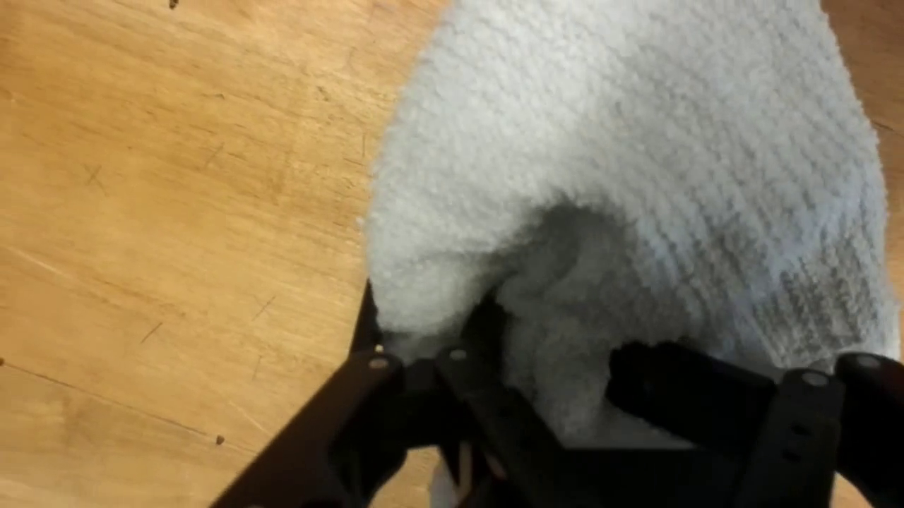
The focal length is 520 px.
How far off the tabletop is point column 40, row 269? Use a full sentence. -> Relative to the tabletop, the height of point column 40, row 269 is 0.0 inches.
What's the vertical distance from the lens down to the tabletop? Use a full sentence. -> The camera is 10.7 inches above the tabletop.
